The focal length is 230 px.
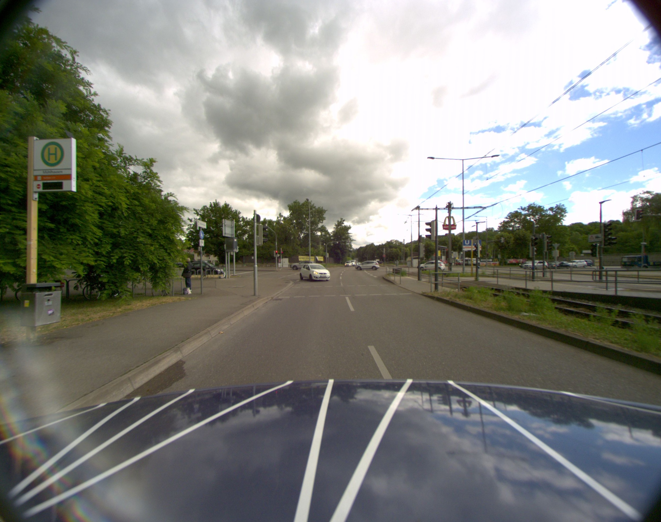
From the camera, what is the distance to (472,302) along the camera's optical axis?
26.0 ft

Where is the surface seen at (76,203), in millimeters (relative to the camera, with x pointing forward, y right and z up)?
(5252, -5774, 1354)

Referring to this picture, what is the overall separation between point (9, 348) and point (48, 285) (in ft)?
5.03

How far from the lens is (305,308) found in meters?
8.66

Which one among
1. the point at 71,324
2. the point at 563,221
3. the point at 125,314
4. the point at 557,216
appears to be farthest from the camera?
the point at 563,221

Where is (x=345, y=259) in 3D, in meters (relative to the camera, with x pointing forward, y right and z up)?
(73.43, 4.44, 1.26)

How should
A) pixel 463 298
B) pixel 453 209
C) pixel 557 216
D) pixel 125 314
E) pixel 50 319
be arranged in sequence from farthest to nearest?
pixel 557 216, pixel 453 209, pixel 463 298, pixel 125 314, pixel 50 319

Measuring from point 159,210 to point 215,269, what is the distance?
2036 cm

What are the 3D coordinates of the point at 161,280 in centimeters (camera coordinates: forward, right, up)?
(867, -636, -62)

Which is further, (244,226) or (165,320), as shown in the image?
(244,226)

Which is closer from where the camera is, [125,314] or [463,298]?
[125,314]

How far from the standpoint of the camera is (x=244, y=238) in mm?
52910

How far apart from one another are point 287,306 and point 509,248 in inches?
2624

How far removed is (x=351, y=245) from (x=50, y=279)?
207ft

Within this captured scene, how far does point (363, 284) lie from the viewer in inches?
657

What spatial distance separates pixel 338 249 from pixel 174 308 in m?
62.1

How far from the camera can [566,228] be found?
5767cm

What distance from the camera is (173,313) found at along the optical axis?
7.04 m

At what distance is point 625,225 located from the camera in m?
42.9

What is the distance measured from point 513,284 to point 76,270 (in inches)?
810

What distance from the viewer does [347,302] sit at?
9772 mm

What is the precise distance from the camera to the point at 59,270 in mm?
5092

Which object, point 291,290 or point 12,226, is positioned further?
point 291,290
